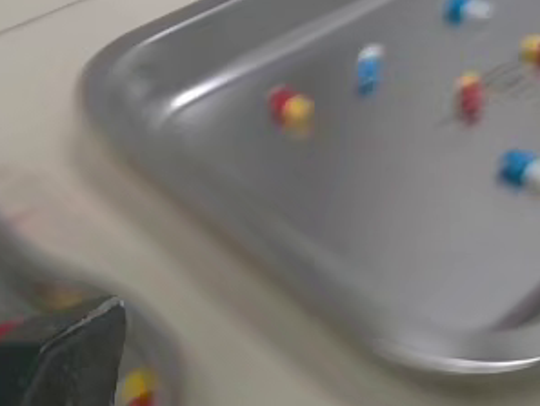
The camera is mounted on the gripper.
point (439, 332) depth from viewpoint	16.9 cm
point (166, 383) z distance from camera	18.2 cm
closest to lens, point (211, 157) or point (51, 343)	Point (51, 343)
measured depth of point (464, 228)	23.0 cm
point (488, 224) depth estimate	23.1 cm
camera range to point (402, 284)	21.0 cm
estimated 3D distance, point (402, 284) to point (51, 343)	14.7 cm
